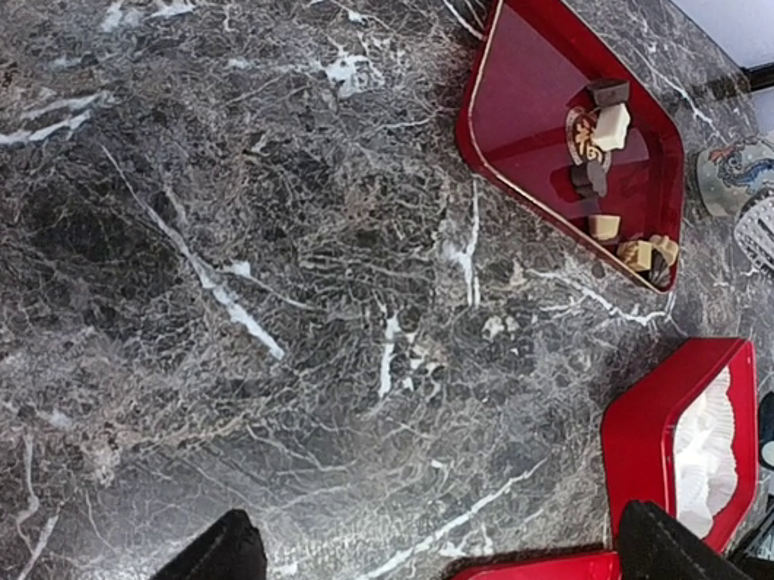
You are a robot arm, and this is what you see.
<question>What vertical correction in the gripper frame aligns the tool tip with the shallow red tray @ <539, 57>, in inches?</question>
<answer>It's 3.6 inches up.</answer>
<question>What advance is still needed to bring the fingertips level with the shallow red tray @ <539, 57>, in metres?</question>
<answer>0.296 metres.</answer>
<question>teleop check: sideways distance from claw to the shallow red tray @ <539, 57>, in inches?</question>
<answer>Around 2.8 inches to the right.</answer>
